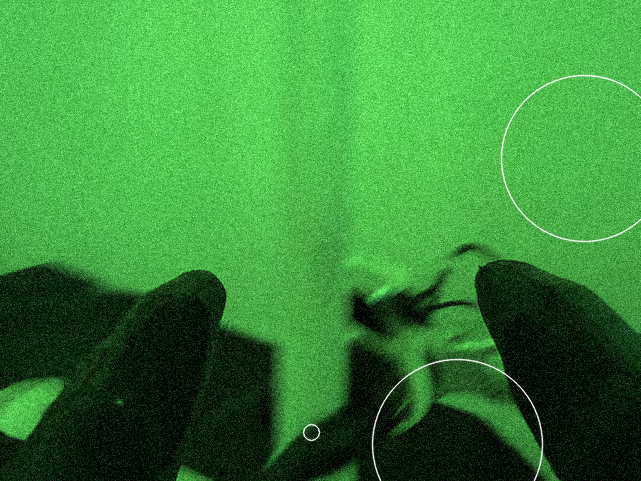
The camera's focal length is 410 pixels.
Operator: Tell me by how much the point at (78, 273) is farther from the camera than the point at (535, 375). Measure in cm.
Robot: Approximately 68.3 cm.
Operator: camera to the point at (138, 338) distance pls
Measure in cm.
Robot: Approximately 6.8 cm.
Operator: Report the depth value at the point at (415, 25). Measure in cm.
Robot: Approximately 43.2 cm.
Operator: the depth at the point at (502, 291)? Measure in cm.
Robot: Approximately 8.9 cm.
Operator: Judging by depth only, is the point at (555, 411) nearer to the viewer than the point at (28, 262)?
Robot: Yes.
